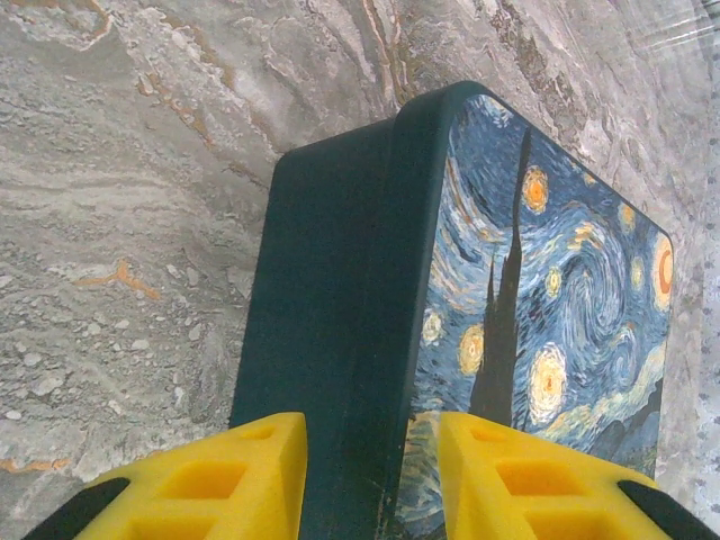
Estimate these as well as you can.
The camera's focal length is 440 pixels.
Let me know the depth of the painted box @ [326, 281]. From the lens, the painted box @ [326, 281] is about 0.113 meters away.
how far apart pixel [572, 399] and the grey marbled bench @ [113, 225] distance from pixel [572, 399] to the grey marbled bench @ [113, 225] is roughly 0.143 meters
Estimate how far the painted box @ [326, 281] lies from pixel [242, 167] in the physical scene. The Euclidean distance from pixel [242, 167] to the painted box @ [326, 281] measures 0.055 meters.
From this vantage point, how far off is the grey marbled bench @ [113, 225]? The grey marbled bench @ [113, 225] has a depth from the camera of 0.118 meters.
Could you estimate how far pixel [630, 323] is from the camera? The camera is separated from pixel [630, 323] by 0.163 meters.
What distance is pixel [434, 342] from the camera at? From where the picture was taken, pixel [434, 342] is about 0.092 meters away.
